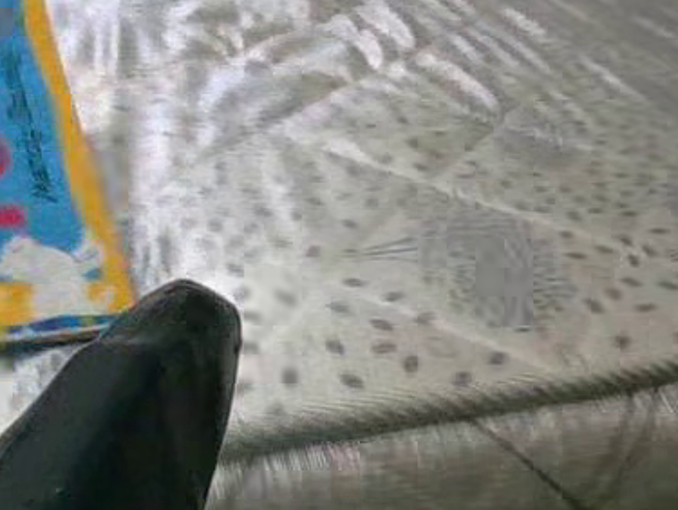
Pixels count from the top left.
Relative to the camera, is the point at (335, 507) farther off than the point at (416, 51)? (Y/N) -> N
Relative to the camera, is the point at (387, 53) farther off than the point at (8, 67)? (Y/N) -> Y
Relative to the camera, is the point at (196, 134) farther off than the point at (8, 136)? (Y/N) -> Y
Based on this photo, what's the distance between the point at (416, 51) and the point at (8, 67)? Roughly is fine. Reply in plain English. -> I get 29 cm.
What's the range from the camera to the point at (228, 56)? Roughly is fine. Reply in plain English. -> Looks like 48 cm.
